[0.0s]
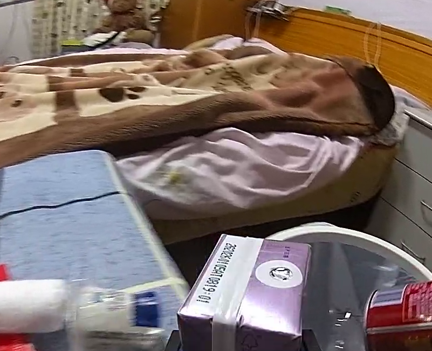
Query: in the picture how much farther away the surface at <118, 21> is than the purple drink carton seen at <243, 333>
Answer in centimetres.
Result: by 223.7cm
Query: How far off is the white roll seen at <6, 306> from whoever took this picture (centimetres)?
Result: Estimated at 18.7cm.
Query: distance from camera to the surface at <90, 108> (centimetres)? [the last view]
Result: Looks like 84.6cm.
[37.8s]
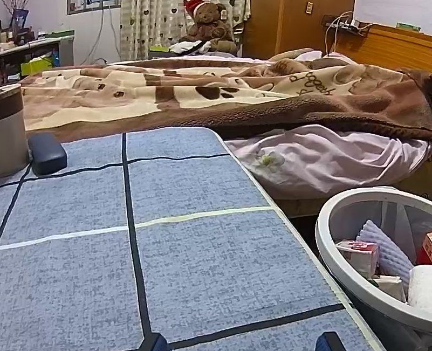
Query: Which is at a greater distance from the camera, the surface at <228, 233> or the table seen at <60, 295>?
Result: I think the surface at <228, 233>.
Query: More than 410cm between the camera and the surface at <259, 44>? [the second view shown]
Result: no
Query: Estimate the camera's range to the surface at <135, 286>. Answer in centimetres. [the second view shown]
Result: It's 26.3cm away.
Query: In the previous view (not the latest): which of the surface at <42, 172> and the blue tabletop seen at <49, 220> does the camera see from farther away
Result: Farther: the surface at <42, 172>
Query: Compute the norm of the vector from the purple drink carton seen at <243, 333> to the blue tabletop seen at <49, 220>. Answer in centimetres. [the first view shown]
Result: ~30.8cm
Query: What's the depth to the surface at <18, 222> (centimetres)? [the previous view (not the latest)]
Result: Around 32.2cm.
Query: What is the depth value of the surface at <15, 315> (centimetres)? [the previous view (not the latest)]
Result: Roughly 18.6cm.
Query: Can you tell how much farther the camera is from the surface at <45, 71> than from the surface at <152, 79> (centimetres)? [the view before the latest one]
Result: Around 19.4cm deeper.
